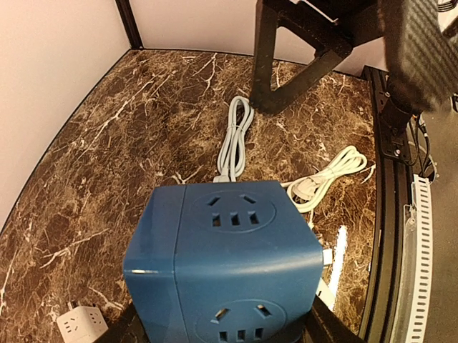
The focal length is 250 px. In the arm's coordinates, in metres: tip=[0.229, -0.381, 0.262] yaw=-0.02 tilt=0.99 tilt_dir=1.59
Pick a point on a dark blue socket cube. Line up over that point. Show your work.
Dark blue socket cube: pixel (223, 261)
Where the gripper would land: (228, 302)
Gap right in the image ≈ 0.001 m
Gap up in the image ≈ 0.010 m
Image right, in the arm's axes = (cos(yaw), sin(yaw)) = (cos(-0.02), sin(-0.02)) = (1.000, -0.020)
Image up, in the arm's axes = (-sin(yaw), cos(yaw)) = (0.020, 1.000)
Move = gap right * image right + gap up * image up = 0.001 * (1.000, -0.020) + 0.010 * (0.020, 1.000) = (0.001, 0.010) m
Goal = tip + move = (0.229, -0.381) + (0.001, 0.010) = (0.230, -0.371) m
Distance to move = sqrt(0.001^2 + 0.010^2) = 0.010 m
Lined up before moving (within 0.02 m)? 0.010 < 0.02, so yes
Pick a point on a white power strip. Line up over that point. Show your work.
White power strip: pixel (81, 325)
Where the gripper would land: (228, 302)
Gap right in the image ≈ -0.211 m
Gap up in the image ≈ -0.042 m
Image right, in the arm's axes = (cos(yaw), sin(yaw)) = (cos(-0.02), sin(-0.02)) = (1.000, -0.020)
Image up, in the arm's axes = (-sin(yaw), cos(yaw)) = (0.020, 1.000)
Move = gap right * image right + gap up * image up = -0.211 * (1.000, -0.020) + (-0.042) * (0.020, 1.000) = (-0.212, -0.038) m
Goal = tip + move = (0.229, -0.381) + (-0.212, -0.038) = (0.017, -0.419) m
Distance to move = sqrt((-0.212)^2 + (-0.038)^2) = 0.215 m
Lined up before moving (within 0.02 m)? 0.215 >= 0.02, so no
